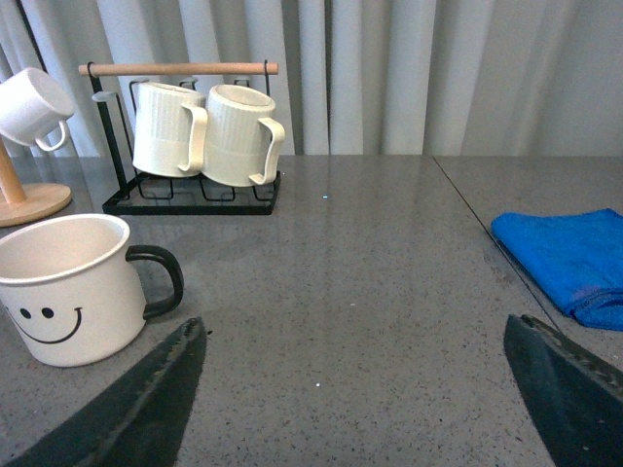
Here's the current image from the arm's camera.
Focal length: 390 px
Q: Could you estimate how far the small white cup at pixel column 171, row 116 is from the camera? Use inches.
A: Close to 17.1 inches.
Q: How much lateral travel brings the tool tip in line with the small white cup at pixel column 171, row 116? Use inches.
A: About 6.6 inches to the left.
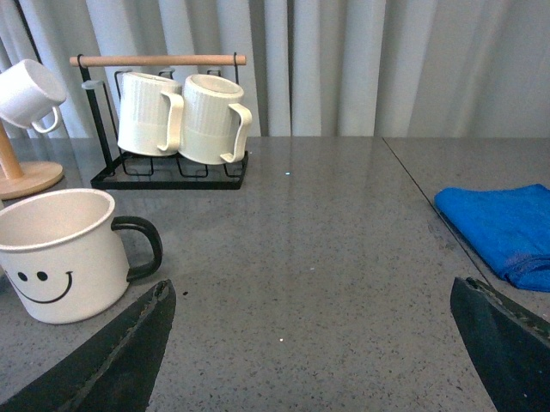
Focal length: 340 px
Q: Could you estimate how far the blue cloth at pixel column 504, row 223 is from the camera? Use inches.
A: Close to 15.1 inches.
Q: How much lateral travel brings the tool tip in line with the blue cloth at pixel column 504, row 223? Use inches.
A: About 9.9 inches to the right.
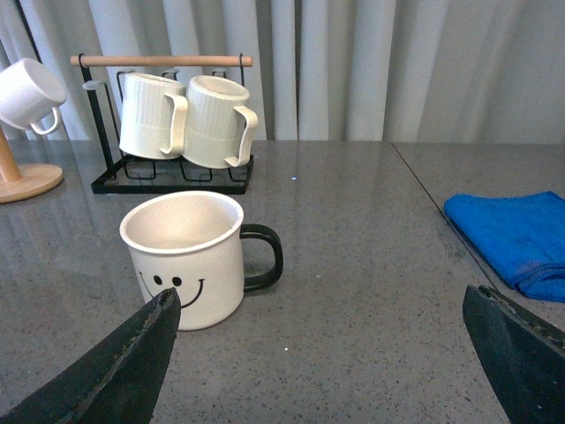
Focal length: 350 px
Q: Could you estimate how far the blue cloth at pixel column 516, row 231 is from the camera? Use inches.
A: Close to 15.2 inches.
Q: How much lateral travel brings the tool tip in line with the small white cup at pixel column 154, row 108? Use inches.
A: About 6.7 inches to the left.
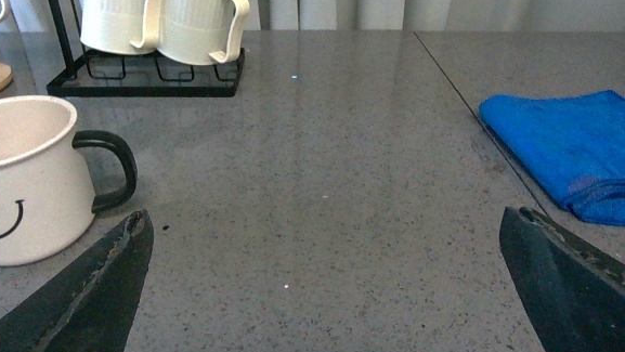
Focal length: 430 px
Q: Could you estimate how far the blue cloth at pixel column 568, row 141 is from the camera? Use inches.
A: Close to 15.1 inches.
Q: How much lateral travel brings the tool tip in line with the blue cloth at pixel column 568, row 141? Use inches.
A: About 9.8 inches to the right.
